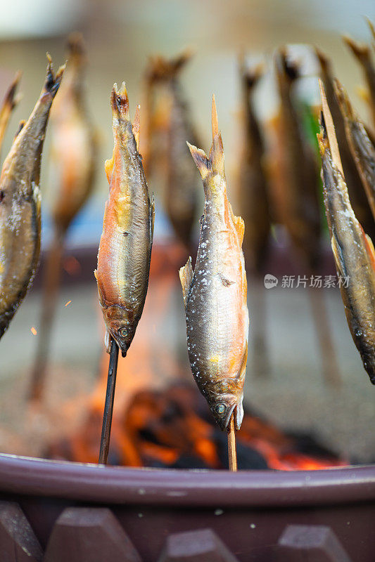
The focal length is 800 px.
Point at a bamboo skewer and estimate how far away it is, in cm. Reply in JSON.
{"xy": [47, 312], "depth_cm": 86.3}
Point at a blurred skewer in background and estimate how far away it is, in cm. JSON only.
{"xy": [66, 191], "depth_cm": 75.8}
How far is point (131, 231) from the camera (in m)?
0.411
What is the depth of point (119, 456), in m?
0.623
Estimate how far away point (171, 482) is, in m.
0.388
